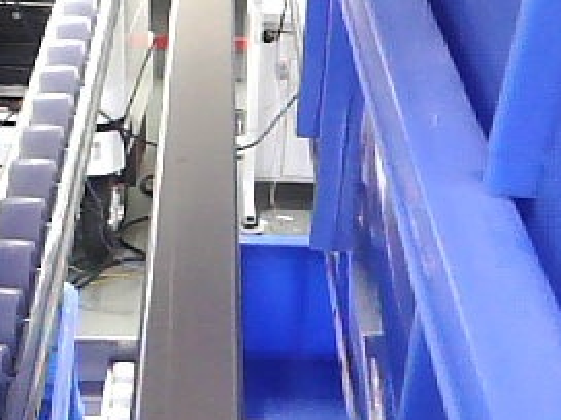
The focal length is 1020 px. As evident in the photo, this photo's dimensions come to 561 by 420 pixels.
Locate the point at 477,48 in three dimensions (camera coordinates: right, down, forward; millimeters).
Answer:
(49, -41, 264)

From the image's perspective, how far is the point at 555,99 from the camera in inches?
7.34

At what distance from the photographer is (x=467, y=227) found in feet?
0.634

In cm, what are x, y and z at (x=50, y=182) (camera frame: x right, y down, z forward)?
(-10.4, -1.3, 45.5)

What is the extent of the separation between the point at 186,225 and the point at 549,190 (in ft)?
1.056

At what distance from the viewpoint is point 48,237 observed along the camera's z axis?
437 mm

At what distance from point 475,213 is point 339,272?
31.2 centimetres

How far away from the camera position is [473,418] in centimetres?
15.8

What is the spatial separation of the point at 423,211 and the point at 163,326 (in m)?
0.252

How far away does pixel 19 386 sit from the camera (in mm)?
389

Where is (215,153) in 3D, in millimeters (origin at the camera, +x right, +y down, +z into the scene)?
(-35, -30, 546)

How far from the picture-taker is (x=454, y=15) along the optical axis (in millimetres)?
288

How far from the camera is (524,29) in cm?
18.4

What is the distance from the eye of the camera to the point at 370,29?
276mm

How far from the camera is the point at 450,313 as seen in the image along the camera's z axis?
0.176 m
